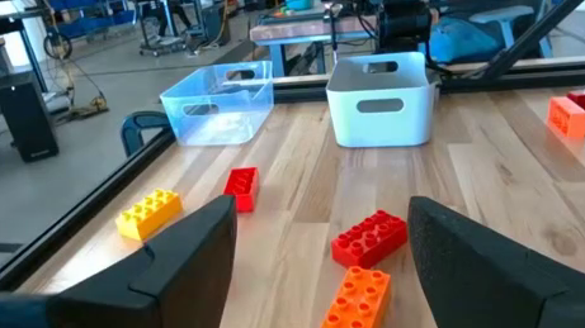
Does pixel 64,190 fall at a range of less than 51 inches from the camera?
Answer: no
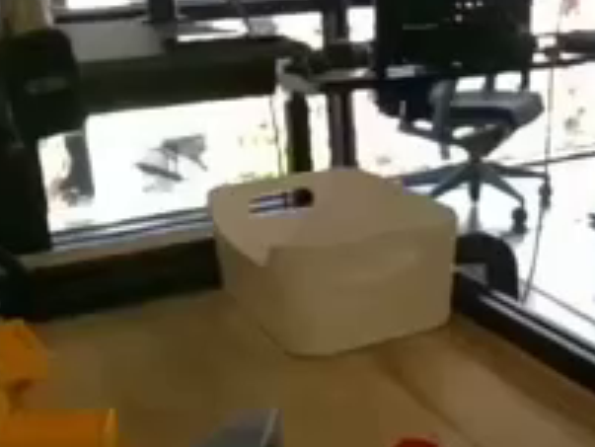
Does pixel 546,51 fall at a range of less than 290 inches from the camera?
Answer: yes
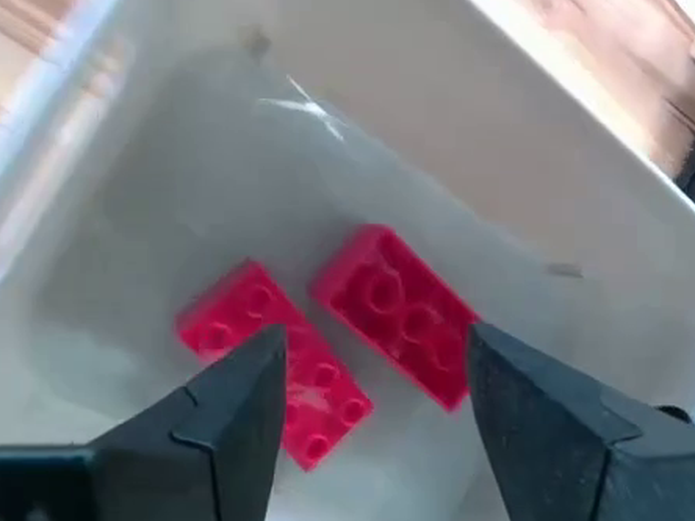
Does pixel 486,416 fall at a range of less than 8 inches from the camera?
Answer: yes
